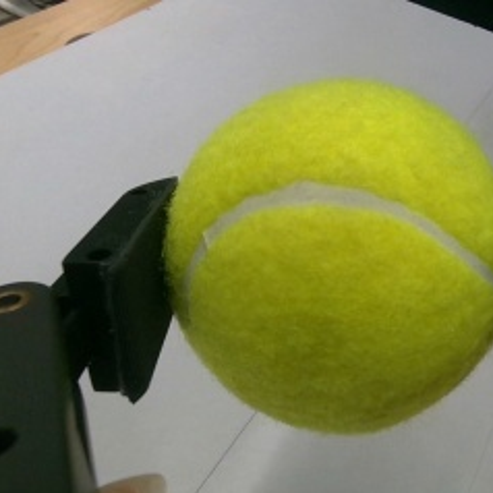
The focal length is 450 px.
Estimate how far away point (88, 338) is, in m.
0.07
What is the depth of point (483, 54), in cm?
41.8
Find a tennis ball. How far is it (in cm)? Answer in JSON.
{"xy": [340, 233], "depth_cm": 5.5}
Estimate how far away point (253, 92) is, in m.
0.34
